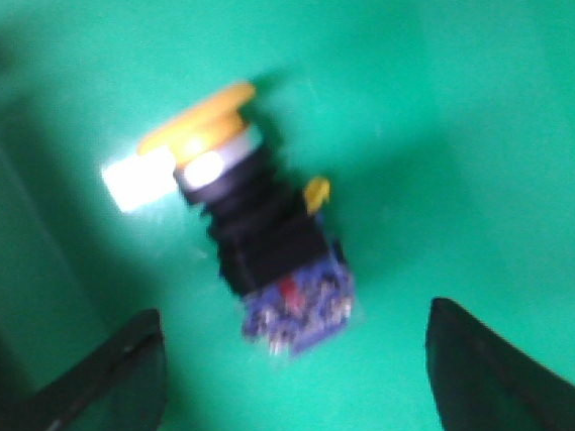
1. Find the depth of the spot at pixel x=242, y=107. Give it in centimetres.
roughly 16.4 centimetres
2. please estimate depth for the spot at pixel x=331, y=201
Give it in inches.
roughly 6.8 inches
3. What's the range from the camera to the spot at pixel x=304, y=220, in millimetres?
roughly 147 millimetres
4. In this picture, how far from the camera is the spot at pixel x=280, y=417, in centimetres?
roughly 18.9 centimetres
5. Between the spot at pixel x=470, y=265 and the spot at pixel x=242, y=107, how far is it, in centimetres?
roughly 9.8 centimetres
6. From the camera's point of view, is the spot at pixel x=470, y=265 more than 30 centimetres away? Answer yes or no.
no
